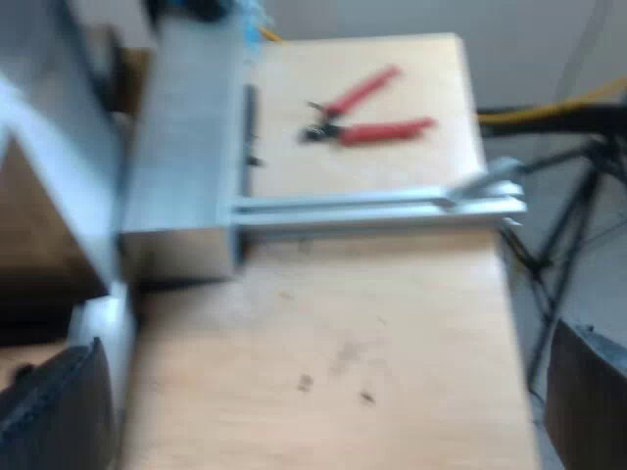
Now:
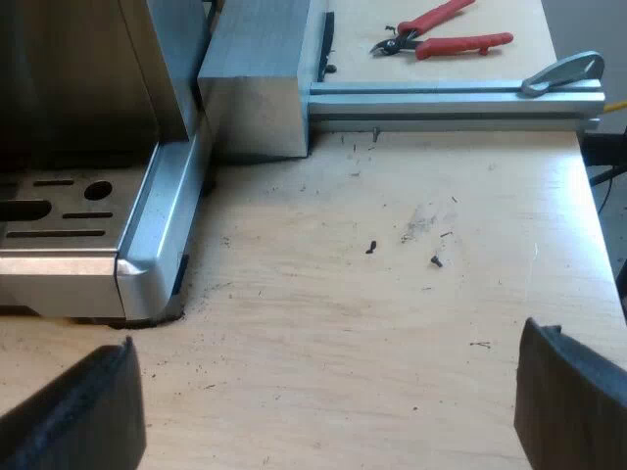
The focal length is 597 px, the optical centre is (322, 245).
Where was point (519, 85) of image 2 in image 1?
[439, 195]
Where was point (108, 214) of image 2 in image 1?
hidden
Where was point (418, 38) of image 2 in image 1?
[341, 122]
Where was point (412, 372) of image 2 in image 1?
out of view
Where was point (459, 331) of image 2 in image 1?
out of view
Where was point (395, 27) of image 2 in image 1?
[318, 106]
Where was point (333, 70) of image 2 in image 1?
[259, 163]
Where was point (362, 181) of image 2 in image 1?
[293, 302]
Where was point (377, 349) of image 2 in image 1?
out of view
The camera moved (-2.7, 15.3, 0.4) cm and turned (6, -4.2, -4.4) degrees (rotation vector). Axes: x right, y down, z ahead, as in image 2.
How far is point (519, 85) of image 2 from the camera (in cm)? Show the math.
In image 1: (439, 195)
Lens distortion: small
Without the rotation = (439, 195) rotated by (-6, 4.2, 4.4) degrees = (486, 268)
Disparity in y = 268 − 85 = 183 px
Pixels from centre = 268 − 245 = 23 px
Depth = (focal length × move down − pixels from centre × move ahead) / disparity = (597 × 15.3 − 23 × 0.4) / 183 = (9134.1 − 9.2) / 183 = 9124.9 / 183 = 49.9 cm
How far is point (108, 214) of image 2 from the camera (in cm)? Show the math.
In image 1: hidden, so can't triangulate
Depth ≈ 40.8 cm
